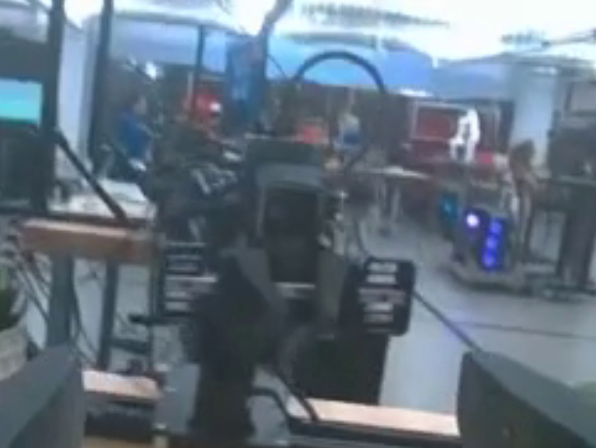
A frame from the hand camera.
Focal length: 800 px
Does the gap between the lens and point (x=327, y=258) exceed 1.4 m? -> no
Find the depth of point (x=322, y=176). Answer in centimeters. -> 60.7 cm
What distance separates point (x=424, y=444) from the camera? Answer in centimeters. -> 78.9 cm
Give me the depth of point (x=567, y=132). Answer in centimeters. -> 456.0 cm
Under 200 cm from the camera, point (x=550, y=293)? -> no
